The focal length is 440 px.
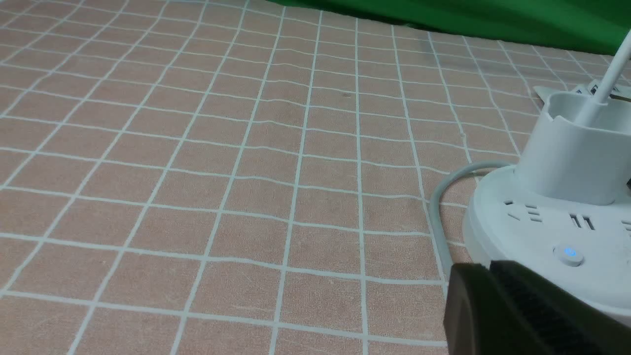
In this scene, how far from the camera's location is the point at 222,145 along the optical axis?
0.379 metres

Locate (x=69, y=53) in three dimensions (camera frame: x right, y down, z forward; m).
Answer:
(-0.272, -0.142, 0.490)

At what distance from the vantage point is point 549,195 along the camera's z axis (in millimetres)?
309

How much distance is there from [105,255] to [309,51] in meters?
0.360

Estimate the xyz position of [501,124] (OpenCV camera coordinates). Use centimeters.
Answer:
(18.3, -5.8, 44.5)

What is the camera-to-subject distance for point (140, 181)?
13.18 inches

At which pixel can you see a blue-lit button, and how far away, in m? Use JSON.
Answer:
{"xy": [569, 254], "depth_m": 0.263}

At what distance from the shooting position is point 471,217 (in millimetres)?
304

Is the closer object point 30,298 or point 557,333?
point 557,333

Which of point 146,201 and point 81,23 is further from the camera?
point 81,23

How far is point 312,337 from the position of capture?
9.64 inches

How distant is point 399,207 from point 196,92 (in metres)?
0.239

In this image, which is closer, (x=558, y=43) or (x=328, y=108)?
(x=328, y=108)

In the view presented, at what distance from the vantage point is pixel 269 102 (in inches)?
17.42

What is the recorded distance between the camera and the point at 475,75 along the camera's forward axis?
53.3 centimetres

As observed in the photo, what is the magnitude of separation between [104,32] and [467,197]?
0.462 metres

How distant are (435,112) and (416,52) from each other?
0.152 meters

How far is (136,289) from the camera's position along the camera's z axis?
26.1 centimetres
